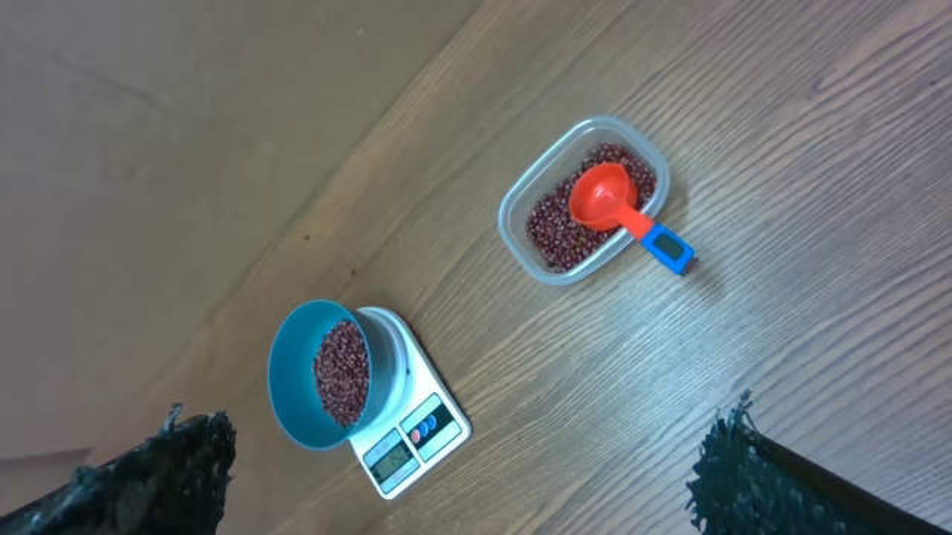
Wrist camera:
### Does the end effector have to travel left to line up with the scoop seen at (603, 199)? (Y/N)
N

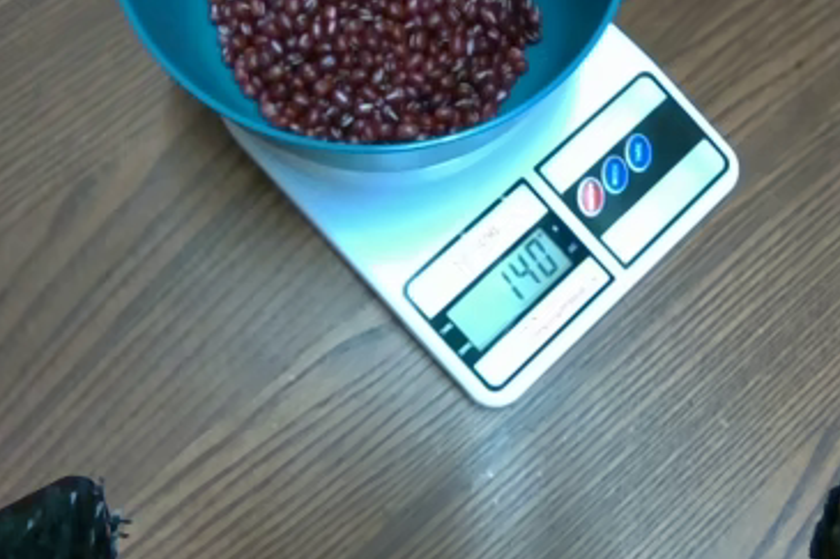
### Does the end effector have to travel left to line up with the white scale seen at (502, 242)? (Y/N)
N

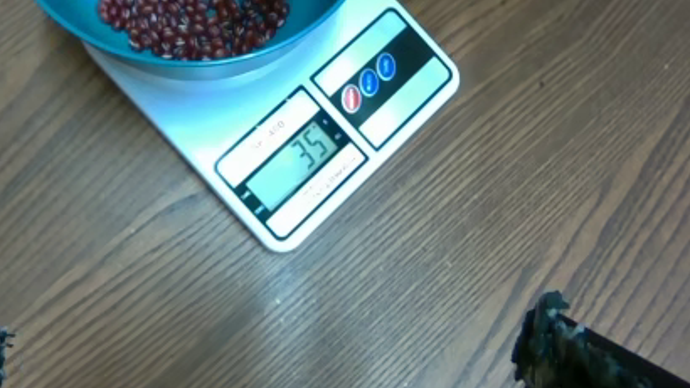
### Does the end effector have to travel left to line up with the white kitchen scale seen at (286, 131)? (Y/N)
N

